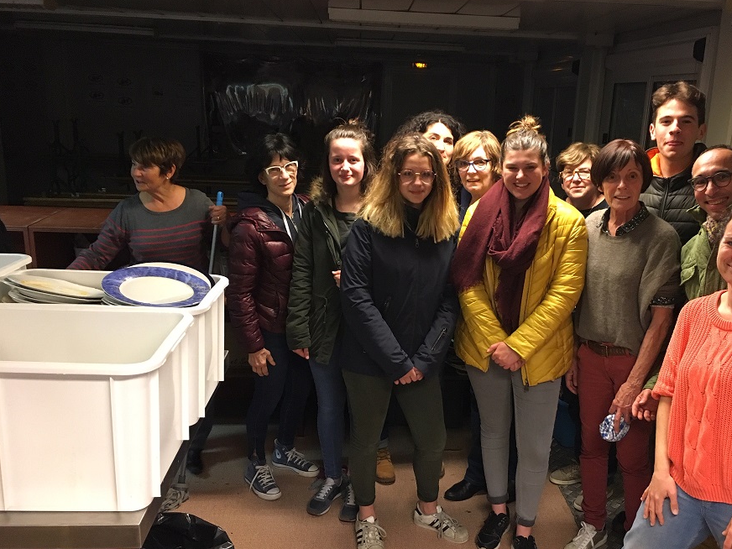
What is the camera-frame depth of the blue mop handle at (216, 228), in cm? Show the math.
Edges: (221, 190), (210, 275)
Real size parallel to the image plane ~ 30.9 cm
Size in pixels = sqrt((221 - 210)**2 + (275 - 190)**2) = 86 px
Focal length ~ 630 px
Distance from the camera = focal length * real size / size in pixels = 630 * 30.9 / 86 = 226.4 cm
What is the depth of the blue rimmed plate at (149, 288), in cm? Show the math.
Edges: (101, 283), (210, 289)
Real size parallel to the image plane ~ 25.6 cm
Size in pixels = sqrt((210 - 101)**2 + (289 - 283)**2) = 109 px
Distance from the camera = focal length * real size / size in pixels = 630 * 25.6 / 109 = 148.0 cm
